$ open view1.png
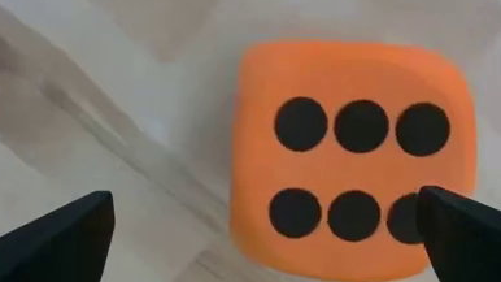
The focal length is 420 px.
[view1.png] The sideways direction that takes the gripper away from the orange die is left.
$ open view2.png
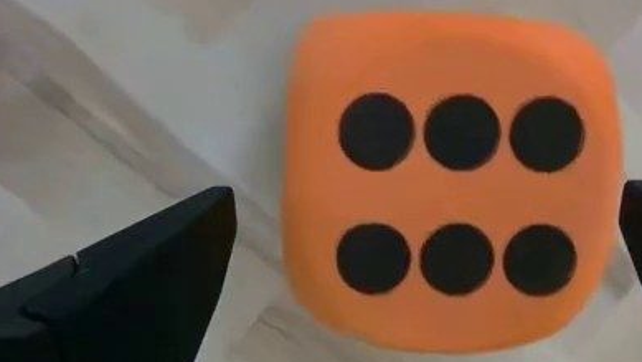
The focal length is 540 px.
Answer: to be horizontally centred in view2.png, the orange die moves left.
